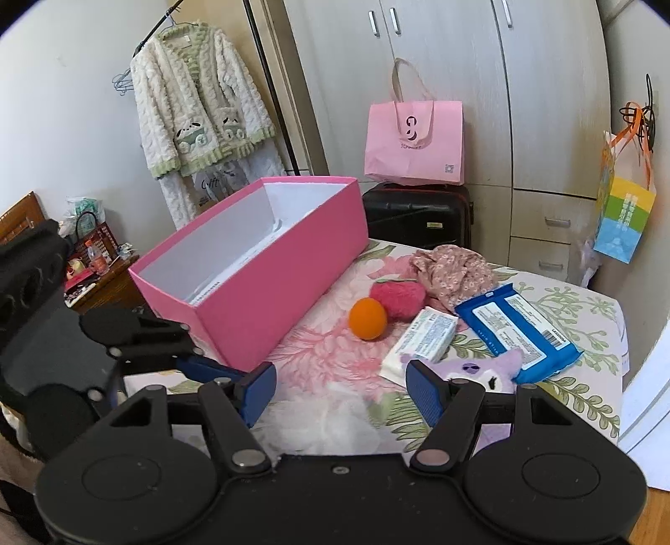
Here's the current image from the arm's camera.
Operator: Say the depth of the blue wipes pack at pixel (x=517, y=335). Use inches. No need to be exact.
Robot: About 10in.
Operator: Please report the distance between the lens and the pink box at pixel (x=268, y=268). Use inches. No need to be exact.
Robot: About 12in.
Operator: From the camera, how far is the white tissue pack at pixel (x=423, y=339), in inches? No need to be exact.
Robot: About 11in.
Operator: Range to the black suitcase at pixel (x=418, y=214), in inches? No need to be exact.
Robot: About 35in.
Operator: I want to know how far the spot at pixel (x=524, y=320) is from the camera. Use inches. No need to be exact.
Robot: About 11in.
